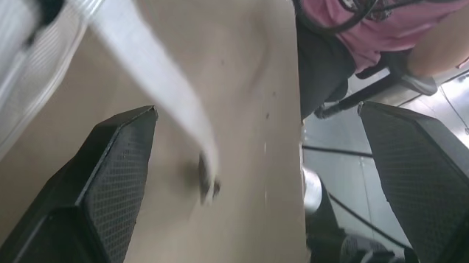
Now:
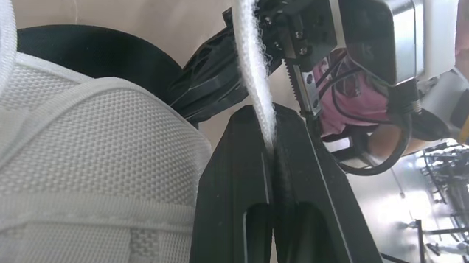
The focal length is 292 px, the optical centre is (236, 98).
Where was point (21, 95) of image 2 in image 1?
out of view
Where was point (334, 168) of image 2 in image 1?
on the gripper
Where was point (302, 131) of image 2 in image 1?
on the gripper
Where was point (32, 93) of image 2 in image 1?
out of view
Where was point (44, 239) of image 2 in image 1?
out of view
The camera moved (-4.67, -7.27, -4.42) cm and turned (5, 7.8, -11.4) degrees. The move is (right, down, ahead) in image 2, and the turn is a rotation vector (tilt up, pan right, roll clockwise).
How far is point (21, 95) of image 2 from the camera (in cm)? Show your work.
Match in image 1: out of view, so can't triangulate
Estimated depth ≈ 8.5 cm
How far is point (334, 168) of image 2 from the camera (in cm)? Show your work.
Match in image 1: it moves with the camera, so can't triangulate
Estimated depth ≈ 6.3 cm
